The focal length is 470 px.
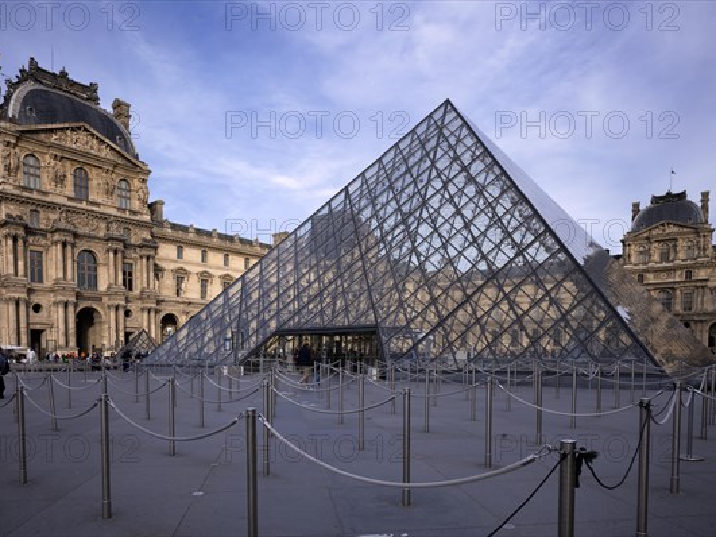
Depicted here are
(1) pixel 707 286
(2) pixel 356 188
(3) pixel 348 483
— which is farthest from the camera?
(1) pixel 707 286

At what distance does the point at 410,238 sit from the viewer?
16.6 metres

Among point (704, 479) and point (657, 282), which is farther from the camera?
point (657, 282)

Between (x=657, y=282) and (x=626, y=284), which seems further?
(x=657, y=282)

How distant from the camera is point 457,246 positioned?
51.1ft

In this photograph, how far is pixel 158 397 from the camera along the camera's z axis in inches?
462

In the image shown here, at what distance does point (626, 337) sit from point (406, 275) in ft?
21.6

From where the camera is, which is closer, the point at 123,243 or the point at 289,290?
the point at 289,290

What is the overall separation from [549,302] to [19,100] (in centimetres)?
3955

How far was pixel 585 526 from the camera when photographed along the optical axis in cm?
342

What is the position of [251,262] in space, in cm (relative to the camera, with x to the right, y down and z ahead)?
(-1216, -69, 5367)

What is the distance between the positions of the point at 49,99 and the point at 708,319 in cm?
6857

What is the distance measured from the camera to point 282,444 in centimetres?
612

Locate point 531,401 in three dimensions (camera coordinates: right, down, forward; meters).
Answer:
(3.58, 2.73, 9.68)

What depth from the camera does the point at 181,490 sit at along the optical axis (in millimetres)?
4279

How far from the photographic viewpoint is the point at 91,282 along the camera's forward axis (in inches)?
1459

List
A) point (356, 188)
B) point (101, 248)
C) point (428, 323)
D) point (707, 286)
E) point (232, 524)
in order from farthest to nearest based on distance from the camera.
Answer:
point (707, 286)
point (101, 248)
point (356, 188)
point (428, 323)
point (232, 524)

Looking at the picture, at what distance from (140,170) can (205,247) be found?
10.3m

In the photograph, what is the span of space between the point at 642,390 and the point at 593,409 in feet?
10.2

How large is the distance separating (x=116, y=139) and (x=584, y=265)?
41000mm

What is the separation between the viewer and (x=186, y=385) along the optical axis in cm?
1365

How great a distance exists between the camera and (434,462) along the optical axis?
16.7ft

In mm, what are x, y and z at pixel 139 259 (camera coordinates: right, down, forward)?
(-18988, -760, 40849)
